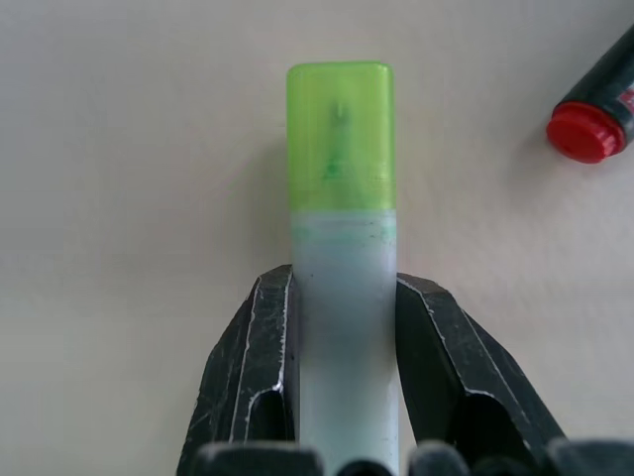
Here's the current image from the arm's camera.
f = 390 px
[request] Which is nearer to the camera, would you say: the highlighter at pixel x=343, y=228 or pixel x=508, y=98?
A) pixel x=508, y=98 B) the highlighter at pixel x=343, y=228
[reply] B) the highlighter at pixel x=343, y=228
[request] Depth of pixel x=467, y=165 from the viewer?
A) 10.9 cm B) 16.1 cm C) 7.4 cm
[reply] A) 10.9 cm
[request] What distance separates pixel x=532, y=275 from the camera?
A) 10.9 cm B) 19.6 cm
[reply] A) 10.9 cm
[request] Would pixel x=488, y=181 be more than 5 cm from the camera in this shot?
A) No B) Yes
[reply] B) Yes
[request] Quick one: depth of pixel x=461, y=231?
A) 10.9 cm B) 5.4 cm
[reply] A) 10.9 cm
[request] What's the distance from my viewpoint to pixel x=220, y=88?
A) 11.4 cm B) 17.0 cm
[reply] A) 11.4 cm
